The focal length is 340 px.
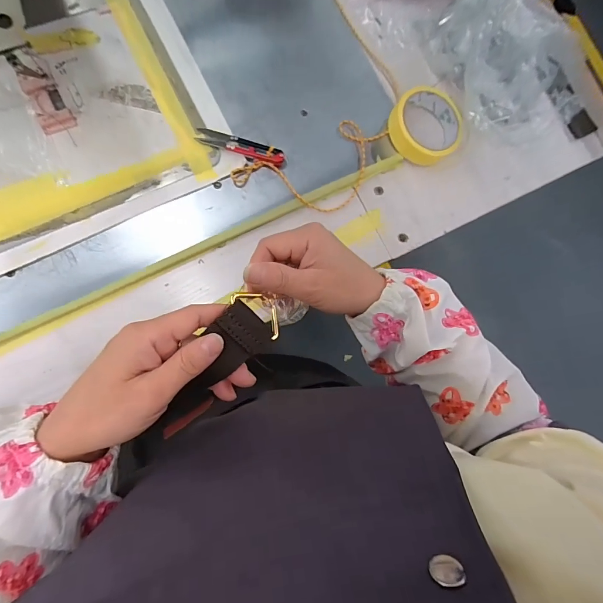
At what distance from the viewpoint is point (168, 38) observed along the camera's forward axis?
0.419 meters

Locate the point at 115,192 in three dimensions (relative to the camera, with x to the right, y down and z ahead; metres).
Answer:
(-0.213, -0.124, 0.392)

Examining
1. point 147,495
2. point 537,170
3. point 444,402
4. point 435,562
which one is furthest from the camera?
point 537,170

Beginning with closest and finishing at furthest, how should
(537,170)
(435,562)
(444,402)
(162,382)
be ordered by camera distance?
(435,562) → (162,382) → (444,402) → (537,170)

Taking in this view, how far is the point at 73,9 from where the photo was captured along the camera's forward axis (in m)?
0.418

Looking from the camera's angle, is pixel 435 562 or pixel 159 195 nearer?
pixel 435 562

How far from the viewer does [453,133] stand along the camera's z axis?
1.488ft

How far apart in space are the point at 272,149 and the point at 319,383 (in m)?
0.284

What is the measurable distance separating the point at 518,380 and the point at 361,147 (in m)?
0.315

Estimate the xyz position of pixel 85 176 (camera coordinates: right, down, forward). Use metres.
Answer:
(-0.243, -0.141, 0.387)

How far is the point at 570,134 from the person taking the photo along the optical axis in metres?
0.490

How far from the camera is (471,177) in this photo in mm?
465

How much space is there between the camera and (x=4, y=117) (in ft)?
1.257

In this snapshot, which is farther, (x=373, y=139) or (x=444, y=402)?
(x=373, y=139)

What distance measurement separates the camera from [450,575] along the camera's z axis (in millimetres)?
123

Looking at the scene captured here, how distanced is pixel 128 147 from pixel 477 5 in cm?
44.2

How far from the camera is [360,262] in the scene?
0.859ft

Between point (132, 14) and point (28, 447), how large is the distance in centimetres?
49.3

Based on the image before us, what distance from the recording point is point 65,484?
19.2cm

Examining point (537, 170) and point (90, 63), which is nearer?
point (90, 63)

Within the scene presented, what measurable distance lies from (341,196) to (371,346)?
0.232 meters

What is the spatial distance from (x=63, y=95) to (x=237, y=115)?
0.649ft

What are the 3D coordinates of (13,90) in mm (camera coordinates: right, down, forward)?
(-327, -240, 390)
